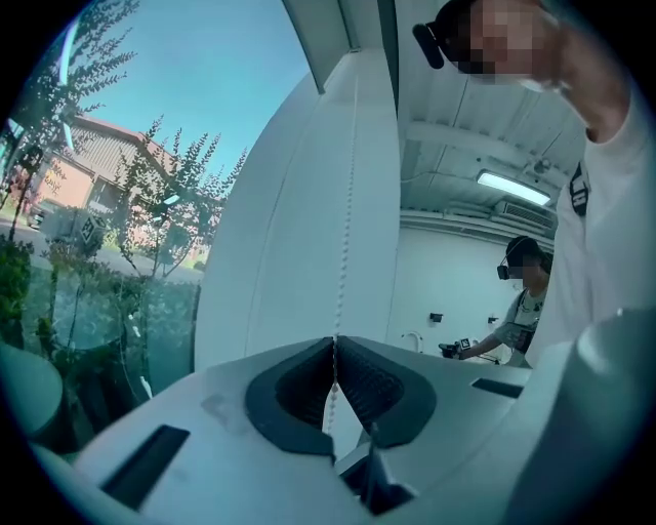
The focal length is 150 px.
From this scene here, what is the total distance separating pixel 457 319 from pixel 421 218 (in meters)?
1.798

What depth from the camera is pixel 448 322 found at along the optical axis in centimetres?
209.0

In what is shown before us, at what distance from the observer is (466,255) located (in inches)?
91.16

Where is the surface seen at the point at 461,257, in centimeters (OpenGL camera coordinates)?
(240.8, 6.7, -233.6)

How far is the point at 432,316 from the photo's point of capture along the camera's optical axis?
85.44 inches

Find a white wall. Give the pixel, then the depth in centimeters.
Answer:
(451, 282), 227.7 centimeters

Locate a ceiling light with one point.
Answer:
(518, 189)

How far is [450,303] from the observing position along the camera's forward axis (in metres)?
2.179

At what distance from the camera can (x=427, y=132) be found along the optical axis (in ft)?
3.535

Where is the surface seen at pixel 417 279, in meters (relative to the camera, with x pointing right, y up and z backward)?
(1.503, -0.310, -2.451)

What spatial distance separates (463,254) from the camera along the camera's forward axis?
2.340 m

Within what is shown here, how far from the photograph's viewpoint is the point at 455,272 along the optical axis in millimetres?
2305

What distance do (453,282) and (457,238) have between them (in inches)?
34.40

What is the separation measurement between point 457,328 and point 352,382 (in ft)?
9.928

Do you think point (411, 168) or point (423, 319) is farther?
point (423, 319)

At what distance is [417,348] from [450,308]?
933mm

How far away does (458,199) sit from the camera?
6.639ft
